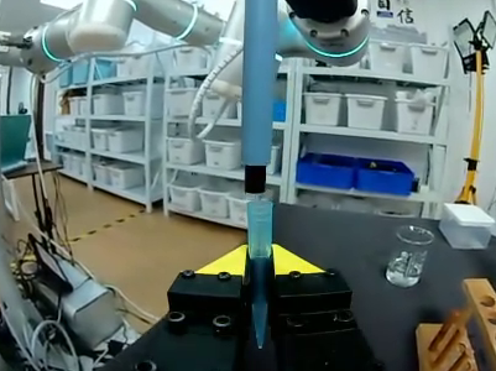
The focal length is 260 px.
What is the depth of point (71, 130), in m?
3.040
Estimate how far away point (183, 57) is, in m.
2.178
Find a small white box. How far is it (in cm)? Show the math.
Location: (323, 105)
Endpoints: (306, 109), (339, 109)
Size in pixels = 339 - 306 = 33 px
True size ≈ 24.5 cm
Depth = focal length · true size / size in pixels = 260 · 24.5 / 33 = 193.0 cm
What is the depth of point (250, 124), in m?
0.090
